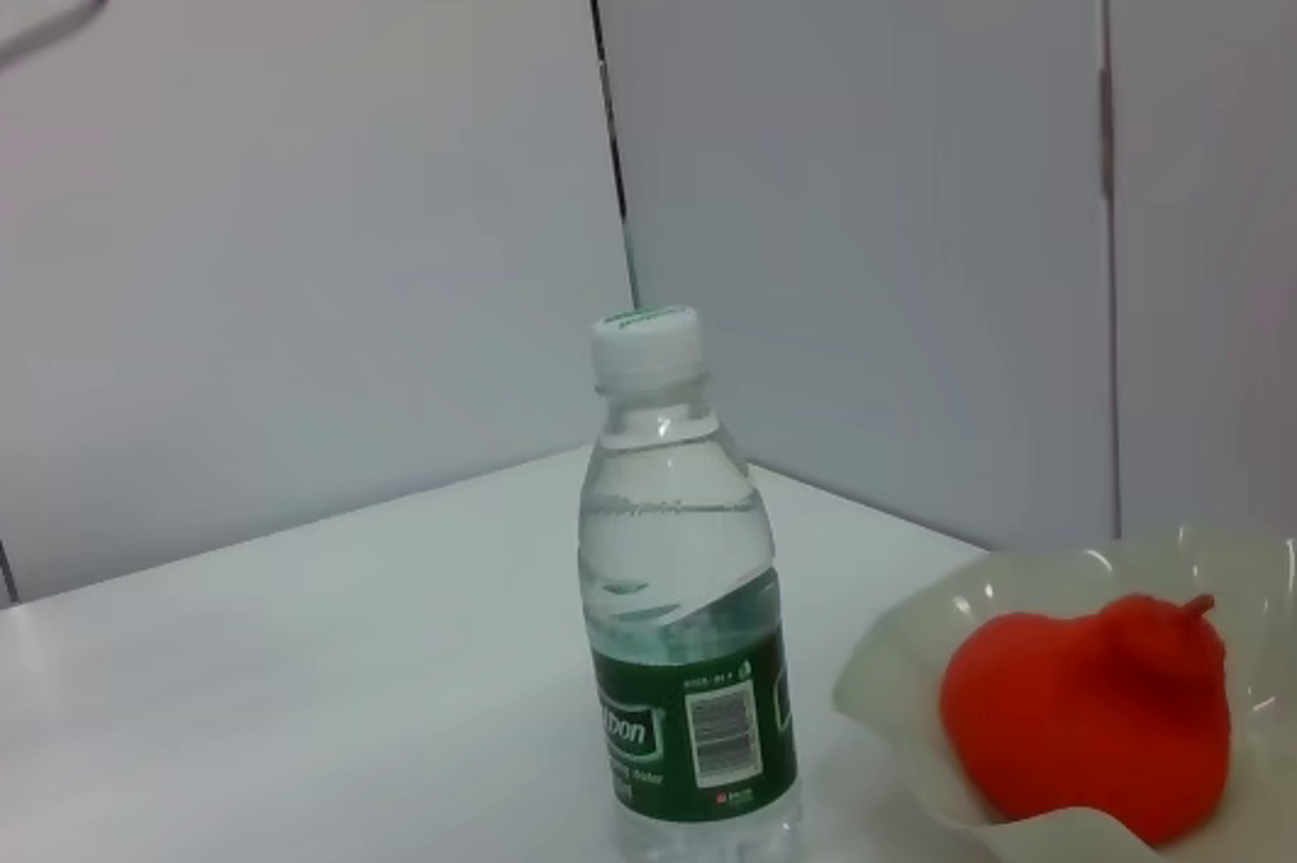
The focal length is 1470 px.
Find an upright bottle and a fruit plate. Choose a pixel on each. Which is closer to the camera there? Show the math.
Upright bottle: pixel (691, 610), depth ≈ 42.7 cm
Fruit plate: pixel (1069, 852), depth ≈ 37.8 cm
Depths: 37.8 < 42.7
Closer: fruit plate
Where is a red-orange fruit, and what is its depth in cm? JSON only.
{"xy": [1093, 715], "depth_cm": 43.8}
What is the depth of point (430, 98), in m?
0.846
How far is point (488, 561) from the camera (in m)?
0.774
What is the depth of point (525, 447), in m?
0.935
